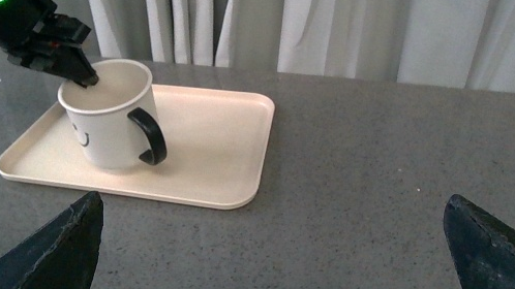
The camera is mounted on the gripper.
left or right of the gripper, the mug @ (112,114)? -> Left
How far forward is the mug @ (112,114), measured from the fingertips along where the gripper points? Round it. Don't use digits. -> Twenty-seven centimetres
